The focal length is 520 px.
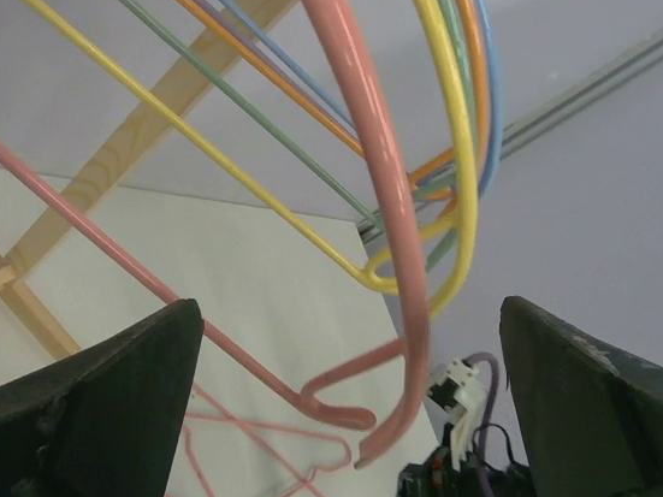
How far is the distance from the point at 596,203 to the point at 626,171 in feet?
0.21

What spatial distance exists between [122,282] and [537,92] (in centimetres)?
63.4

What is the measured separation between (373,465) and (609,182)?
54.2cm

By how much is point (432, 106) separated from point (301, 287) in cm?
32.5

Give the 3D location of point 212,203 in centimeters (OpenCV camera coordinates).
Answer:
(-16.5, -6.2, 73.2)

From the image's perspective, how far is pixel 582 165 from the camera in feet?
2.59

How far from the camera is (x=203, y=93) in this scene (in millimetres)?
316

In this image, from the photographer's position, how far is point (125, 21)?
431 mm

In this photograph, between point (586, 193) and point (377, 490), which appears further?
point (586, 193)

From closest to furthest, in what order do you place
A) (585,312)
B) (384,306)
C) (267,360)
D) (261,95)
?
(261,95)
(267,360)
(585,312)
(384,306)

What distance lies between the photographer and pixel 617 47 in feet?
2.38

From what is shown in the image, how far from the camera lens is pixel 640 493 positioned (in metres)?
0.07

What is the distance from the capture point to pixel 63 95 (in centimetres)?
48.3

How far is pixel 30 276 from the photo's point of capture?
50.9 cm

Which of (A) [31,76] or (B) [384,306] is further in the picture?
(B) [384,306]

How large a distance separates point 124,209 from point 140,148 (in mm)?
298

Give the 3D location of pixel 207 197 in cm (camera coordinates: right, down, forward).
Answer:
(-17.1, -7.0, 73.1)

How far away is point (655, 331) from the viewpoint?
718 millimetres

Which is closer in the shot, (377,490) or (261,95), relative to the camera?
(261,95)

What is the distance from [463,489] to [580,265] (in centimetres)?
51.0

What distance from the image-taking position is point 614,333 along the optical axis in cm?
75.1

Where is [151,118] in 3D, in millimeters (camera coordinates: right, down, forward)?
(-115, -83, 336)

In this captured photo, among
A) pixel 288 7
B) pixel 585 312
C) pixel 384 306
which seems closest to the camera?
pixel 288 7
